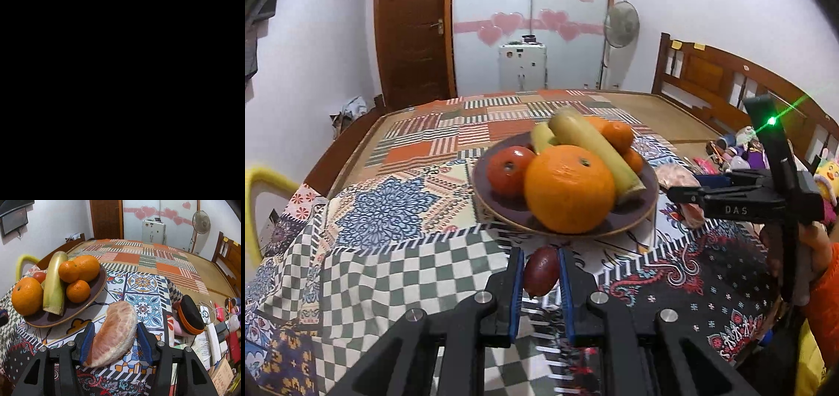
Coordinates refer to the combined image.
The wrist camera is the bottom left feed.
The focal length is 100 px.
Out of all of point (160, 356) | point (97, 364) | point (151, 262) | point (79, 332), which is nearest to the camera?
point (160, 356)

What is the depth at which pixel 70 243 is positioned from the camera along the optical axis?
920 millimetres

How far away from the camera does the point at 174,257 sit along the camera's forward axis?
0.760 m

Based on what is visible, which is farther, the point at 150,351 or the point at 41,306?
the point at 41,306

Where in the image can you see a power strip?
[213,338]

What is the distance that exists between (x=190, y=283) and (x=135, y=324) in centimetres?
59.1

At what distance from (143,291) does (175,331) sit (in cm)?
20.8

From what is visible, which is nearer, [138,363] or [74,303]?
[138,363]

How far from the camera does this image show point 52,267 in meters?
0.128

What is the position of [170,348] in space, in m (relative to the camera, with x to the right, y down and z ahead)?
(0.042, 0.041, 0.067)

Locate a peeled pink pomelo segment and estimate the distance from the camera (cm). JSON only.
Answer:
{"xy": [116, 334], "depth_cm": 10.4}

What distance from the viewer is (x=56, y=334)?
0.119m

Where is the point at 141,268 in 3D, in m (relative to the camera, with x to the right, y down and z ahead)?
(0.135, -0.189, 0.598)

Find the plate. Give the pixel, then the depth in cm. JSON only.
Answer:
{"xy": [92, 298], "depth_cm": 13.4}

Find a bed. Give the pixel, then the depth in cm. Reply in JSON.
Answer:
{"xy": [149, 258], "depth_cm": 69.6}

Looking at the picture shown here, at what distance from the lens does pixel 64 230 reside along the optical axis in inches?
52.13

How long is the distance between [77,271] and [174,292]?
0.248 meters

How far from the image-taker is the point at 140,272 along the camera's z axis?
0.224m

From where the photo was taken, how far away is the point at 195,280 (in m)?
0.529

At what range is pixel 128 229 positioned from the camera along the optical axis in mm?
1610

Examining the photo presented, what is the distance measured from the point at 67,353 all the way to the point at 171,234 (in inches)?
84.17
